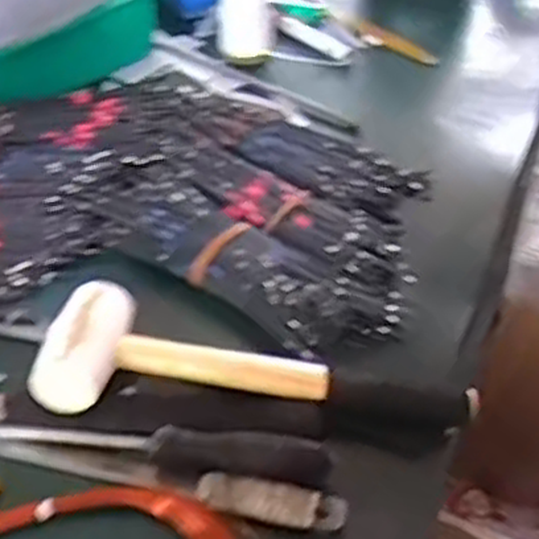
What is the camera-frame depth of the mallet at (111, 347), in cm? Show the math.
Edge pixels: (27, 375), (478, 393)
True size parallel to the image plane ≈ 27.4 cm
Apparent size = √((478 - 27)² + (393 - 375)²) = 451 px
Focal length ≈ 880 px
Distance = focal length × true size / apparent size = 880 × 27.4 / 451 = 53.5 cm
